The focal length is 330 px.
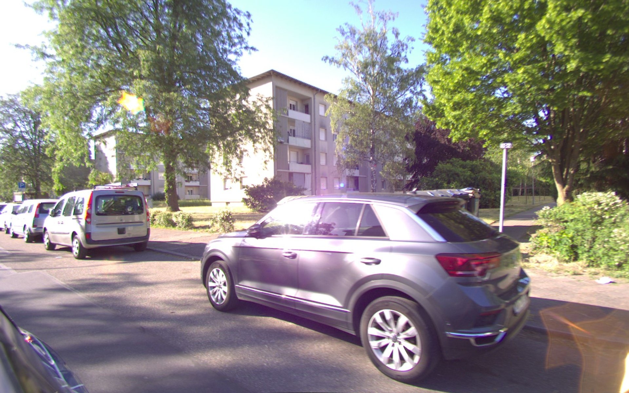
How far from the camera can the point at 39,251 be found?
31.3 feet

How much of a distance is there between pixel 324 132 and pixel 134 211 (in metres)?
30.7

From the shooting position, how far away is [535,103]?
812cm

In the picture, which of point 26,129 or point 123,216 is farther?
point 26,129

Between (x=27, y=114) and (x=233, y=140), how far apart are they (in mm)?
44051

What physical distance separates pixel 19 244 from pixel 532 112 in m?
17.3

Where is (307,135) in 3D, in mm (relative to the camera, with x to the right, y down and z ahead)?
(-234, -6482, 36193)

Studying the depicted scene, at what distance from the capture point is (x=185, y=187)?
6833 centimetres

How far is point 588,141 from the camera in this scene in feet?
31.1

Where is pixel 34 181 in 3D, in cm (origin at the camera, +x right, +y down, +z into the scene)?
(-4371, -207, 5193)

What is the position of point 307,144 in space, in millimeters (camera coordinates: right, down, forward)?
(-219, -5487, 36045)

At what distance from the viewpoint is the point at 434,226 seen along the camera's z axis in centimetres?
261

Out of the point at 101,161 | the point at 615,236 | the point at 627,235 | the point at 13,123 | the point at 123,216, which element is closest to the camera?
the point at 627,235

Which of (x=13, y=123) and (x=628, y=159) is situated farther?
(x=13, y=123)

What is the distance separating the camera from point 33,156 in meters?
46.7

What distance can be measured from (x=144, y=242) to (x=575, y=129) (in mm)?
12725

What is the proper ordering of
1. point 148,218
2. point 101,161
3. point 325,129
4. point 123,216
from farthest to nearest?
point 101,161, point 325,129, point 148,218, point 123,216

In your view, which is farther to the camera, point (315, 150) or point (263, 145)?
point (315, 150)

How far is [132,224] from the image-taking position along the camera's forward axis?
899 cm

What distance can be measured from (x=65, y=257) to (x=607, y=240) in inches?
467

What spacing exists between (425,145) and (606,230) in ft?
121

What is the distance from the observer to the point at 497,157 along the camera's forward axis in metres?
51.1

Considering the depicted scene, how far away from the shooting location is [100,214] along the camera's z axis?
27.6 feet
